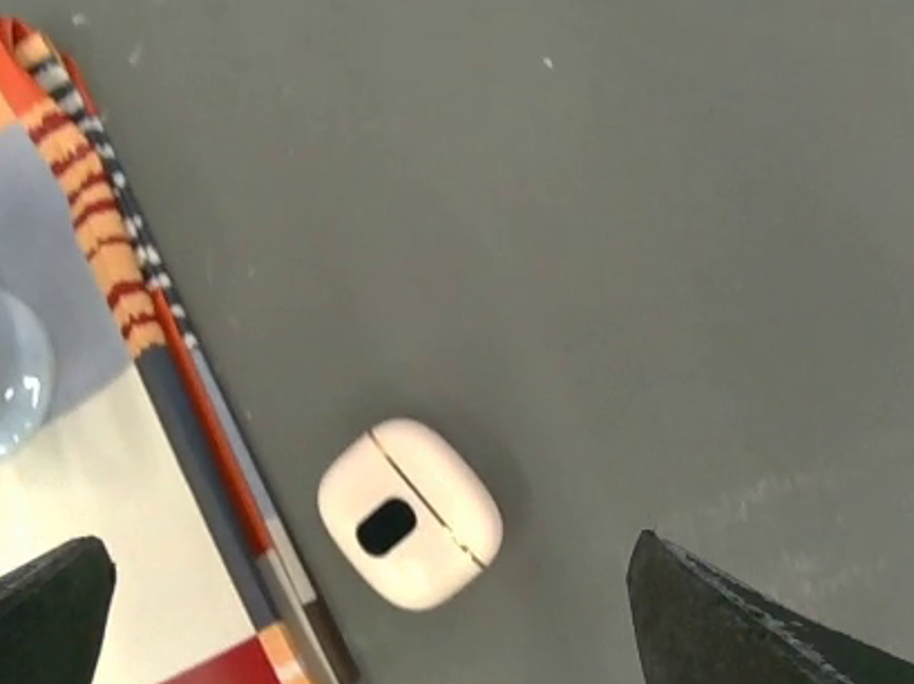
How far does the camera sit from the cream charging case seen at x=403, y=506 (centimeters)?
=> 25.4 centimeters.
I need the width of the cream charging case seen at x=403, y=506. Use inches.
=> 1.7 inches.
